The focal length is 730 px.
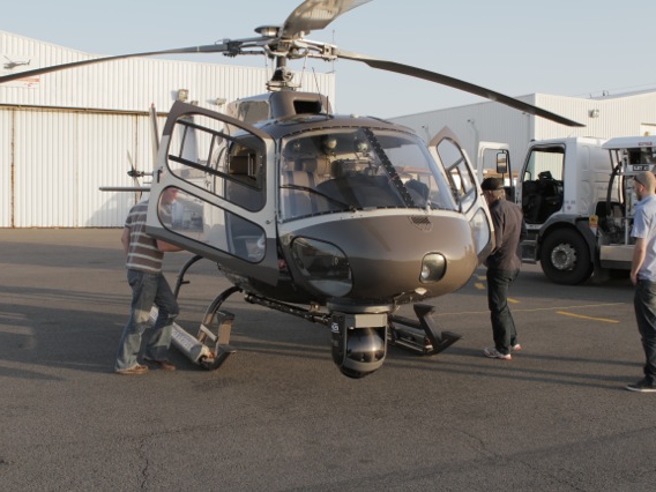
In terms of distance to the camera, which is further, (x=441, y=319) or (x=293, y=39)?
(x=441, y=319)

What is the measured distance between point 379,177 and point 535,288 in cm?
768

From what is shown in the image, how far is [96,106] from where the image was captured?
28.4 m

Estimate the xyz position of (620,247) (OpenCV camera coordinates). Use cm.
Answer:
(482, 3, 1199)

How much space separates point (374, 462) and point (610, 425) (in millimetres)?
1838

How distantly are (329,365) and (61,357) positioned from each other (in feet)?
8.44

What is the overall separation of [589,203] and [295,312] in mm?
8026

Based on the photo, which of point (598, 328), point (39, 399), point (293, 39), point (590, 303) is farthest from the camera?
point (590, 303)

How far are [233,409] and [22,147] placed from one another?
25.2 m

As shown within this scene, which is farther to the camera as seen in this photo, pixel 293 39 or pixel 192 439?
pixel 293 39

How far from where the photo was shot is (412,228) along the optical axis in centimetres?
526

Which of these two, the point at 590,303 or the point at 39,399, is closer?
the point at 39,399

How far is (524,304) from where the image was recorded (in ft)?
35.1

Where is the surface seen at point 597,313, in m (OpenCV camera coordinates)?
(3.65, 0.91, 9.85)

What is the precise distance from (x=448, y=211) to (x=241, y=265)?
1680mm

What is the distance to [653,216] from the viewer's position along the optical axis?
19.4ft

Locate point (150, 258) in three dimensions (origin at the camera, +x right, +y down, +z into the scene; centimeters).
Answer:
(-155, 11, 635)

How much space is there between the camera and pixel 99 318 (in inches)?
358

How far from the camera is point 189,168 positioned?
6.14 m

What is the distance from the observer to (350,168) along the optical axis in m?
5.79

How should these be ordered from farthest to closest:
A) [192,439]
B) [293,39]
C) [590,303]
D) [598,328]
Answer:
[590,303] → [598,328] → [293,39] → [192,439]

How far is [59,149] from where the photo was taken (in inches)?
1111

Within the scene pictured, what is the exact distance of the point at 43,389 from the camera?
19.2 ft
